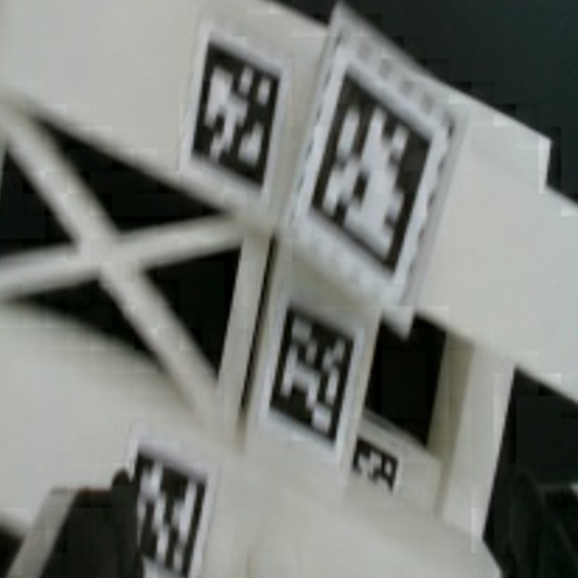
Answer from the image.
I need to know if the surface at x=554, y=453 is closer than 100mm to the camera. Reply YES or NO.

NO

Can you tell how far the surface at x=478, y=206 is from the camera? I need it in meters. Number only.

0.126

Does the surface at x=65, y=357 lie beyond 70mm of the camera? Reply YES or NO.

YES

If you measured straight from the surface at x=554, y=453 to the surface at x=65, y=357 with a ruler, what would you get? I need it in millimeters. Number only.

234

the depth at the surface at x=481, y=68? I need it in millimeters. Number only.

220

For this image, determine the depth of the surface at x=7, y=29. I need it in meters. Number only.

0.120

